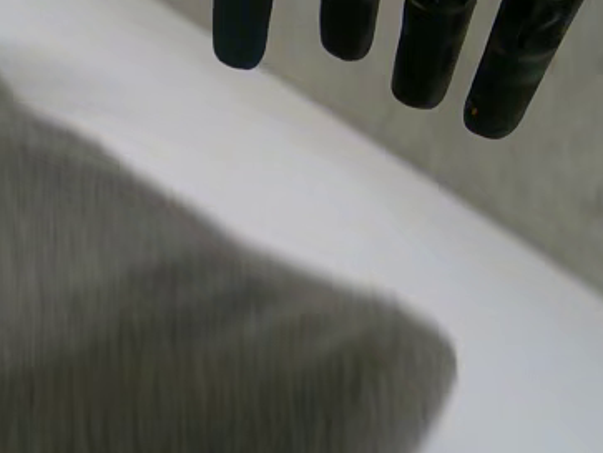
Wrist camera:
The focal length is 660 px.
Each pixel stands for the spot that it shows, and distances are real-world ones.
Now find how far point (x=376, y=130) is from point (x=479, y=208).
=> 13.8 centimetres
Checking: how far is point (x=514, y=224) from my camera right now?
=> 67.3 centimetres
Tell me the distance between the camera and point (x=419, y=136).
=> 71.0 centimetres
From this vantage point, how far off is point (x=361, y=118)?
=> 73.9 centimetres
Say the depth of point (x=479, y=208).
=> 68.5 centimetres
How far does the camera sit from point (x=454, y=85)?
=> 69.0 centimetres
